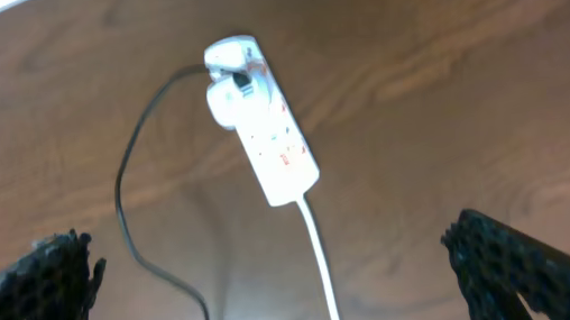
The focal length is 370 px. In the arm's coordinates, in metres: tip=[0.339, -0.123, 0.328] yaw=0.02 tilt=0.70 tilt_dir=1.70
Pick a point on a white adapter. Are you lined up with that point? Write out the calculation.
White adapter: pixel (245, 98)
Going straight down, the gripper lands at: (285, 229)
Error right in the image ≈ -0.039 m
Error up in the image ≈ 0.138 m
Image right, in the arm's axes = (cos(yaw), sin(yaw)) = (cos(0.02), sin(0.02)) = (1.000, 0.020)
Image up, in the arm's axes = (-sin(yaw), cos(yaw)) = (-0.020, 1.000)
Move = error right × image right + error up × image up = -0.039 × (1.000, 0.020) + 0.138 × (-0.020, 1.000) = (-0.042, 0.137) m
Target = tip + move = (0.339, -0.123) + (-0.042, 0.137) = (0.297, 0.014) m
Length of the move = √((-0.042)² + 0.137²) = 0.143 m
Lined up (within 0.02 m)? 0.143 ≥ 0.02, so no
